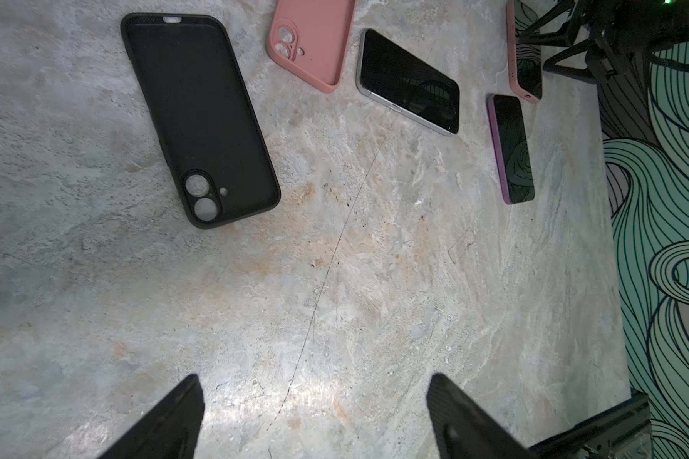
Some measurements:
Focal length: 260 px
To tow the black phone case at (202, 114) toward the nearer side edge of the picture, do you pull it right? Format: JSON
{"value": "no"}
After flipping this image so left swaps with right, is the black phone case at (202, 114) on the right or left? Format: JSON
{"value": "right"}
